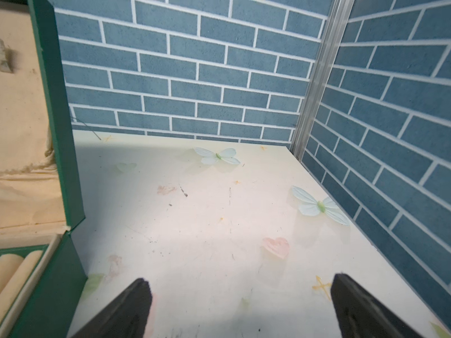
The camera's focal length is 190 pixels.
Q: State whether the box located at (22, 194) appears left or right of the gripper.
A: left
Q: How far vertically does the box sit from the gripper's forward line, in the gripper's own frame? I need it in centimeters.
A: up by 0.8
Q: How far does the TCP still need to travel forward to reach the level of the box? I need it in centimeters. Just the number.
A: 6.5
